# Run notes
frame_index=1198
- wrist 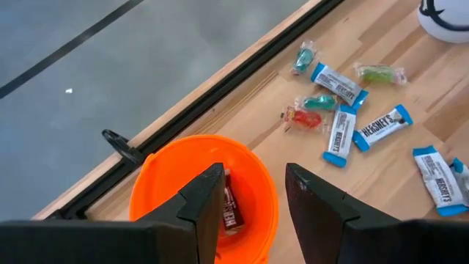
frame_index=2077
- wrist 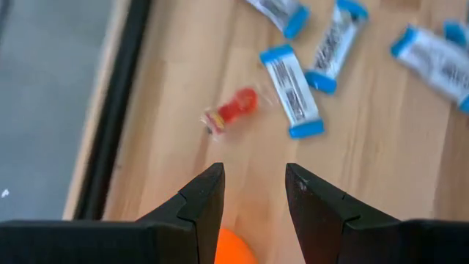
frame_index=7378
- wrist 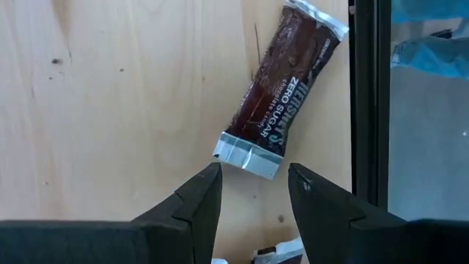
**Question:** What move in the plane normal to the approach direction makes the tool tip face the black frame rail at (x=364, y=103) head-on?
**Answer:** 5.6cm right, then 2.9cm up

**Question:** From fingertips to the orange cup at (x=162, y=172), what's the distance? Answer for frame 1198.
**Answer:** About 18.4cm

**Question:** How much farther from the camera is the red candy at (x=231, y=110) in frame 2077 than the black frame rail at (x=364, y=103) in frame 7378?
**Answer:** 11.8cm

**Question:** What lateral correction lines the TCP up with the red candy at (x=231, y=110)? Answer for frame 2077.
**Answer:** 1.5cm left

